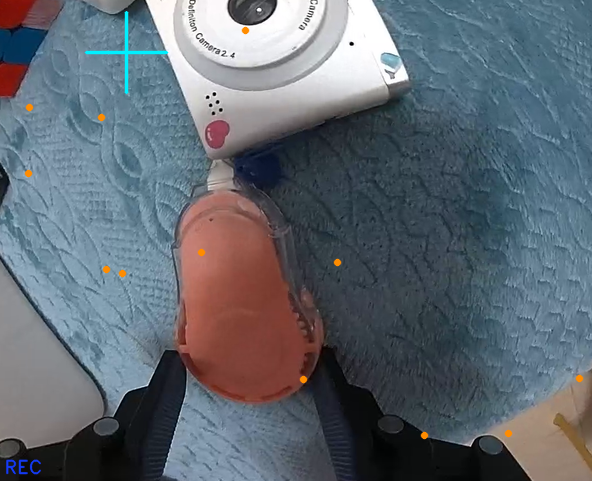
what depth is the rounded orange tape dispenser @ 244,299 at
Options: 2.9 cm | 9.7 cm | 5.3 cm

9.7 cm

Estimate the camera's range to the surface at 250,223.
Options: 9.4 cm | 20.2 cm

9.4 cm

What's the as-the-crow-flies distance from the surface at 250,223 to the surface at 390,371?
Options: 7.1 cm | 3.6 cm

7.1 cm

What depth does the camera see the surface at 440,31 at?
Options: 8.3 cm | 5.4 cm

8.3 cm

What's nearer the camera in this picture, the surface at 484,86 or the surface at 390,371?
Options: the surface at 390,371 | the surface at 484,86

the surface at 484,86

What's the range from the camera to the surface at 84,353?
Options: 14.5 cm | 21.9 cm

14.5 cm

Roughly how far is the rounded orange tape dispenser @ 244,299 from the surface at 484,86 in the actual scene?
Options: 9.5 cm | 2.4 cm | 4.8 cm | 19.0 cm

9.5 cm

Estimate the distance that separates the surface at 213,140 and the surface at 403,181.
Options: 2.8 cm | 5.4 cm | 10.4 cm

5.4 cm

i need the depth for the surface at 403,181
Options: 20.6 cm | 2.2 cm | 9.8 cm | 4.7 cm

9.8 cm

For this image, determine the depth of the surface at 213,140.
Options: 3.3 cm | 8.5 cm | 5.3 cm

8.5 cm

